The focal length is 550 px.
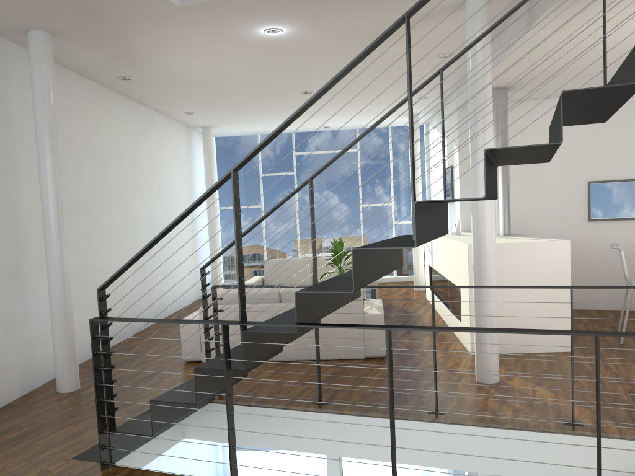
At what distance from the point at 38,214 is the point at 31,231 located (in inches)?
6.0

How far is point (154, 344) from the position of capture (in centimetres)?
507

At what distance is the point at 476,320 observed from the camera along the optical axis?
3521 mm

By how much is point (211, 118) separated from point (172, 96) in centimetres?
137

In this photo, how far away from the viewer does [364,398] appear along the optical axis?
334 cm

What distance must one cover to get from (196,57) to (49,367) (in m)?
2.61

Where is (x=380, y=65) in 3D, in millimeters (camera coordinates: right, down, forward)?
(554, -1647, 4839)

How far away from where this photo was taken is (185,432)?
354 centimetres

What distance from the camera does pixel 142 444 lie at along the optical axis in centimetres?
279

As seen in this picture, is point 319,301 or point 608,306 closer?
point 319,301

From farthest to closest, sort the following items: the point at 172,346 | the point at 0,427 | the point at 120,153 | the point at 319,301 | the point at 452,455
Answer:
the point at 120,153 > the point at 172,346 > the point at 0,427 > the point at 452,455 > the point at 319,301

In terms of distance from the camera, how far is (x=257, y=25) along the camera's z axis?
12.0ft

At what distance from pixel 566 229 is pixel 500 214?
107 cm

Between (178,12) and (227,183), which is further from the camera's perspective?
(227,183)

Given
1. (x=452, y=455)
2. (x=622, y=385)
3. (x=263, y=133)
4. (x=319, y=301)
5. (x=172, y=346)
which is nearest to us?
(x=319, y=301)

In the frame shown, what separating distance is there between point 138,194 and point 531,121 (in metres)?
4.19

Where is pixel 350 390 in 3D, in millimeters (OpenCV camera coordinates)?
(211, 880, 3494)

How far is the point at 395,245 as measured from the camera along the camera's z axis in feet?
6.93

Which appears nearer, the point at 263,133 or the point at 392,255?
the point at 392,255

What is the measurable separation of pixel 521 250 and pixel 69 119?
12.2 ft

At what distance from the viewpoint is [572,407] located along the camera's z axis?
282cm

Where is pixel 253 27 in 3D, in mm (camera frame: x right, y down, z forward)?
(-433, -1516, 3706)

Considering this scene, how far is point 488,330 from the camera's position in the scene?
188 centimetres
